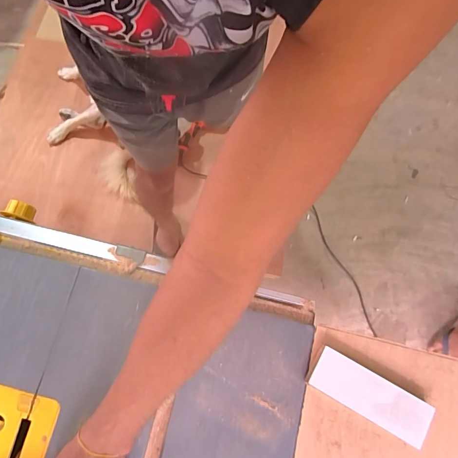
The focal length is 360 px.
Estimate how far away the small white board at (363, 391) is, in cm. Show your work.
Opposite edges: (316, 363), (428, 430)
Real span ≈ 15.8 cm
Span in the image = √((428 − 316)² + (430 − 363)²) = 131 px
Depth = focal length × real span / span in the image = 360 × 15.8 / 131 = 43.4 cm
